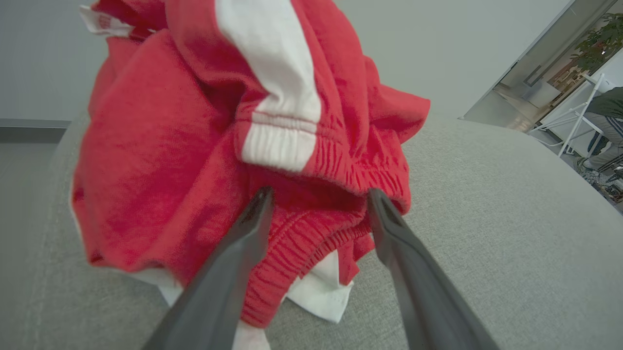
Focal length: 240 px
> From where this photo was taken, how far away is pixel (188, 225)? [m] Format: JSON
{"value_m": 0.080}
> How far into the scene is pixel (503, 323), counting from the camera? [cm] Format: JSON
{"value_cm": 16.9}
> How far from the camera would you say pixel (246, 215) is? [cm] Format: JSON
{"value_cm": 8.7}
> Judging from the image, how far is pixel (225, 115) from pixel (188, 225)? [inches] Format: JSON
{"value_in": 1.7}
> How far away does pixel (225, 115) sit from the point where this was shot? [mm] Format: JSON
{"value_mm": 93}
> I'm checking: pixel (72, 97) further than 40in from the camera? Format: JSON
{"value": false}
